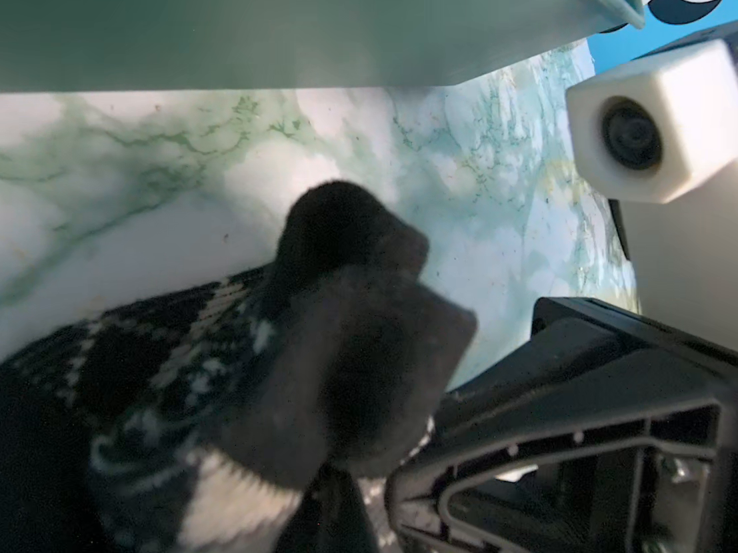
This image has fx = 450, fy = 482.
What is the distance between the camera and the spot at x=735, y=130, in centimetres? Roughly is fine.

Roughly 11 centimetres from the viewpoint.

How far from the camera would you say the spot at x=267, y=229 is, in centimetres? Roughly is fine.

Estimated at 12 centimetres.

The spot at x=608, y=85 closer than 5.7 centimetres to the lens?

No.

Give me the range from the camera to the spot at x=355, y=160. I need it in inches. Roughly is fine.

6 inches or so.

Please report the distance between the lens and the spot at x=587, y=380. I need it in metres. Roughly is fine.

The camera is 0.12 metres from the spot at x=587, y=380.

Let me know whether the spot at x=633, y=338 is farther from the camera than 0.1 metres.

Yes.

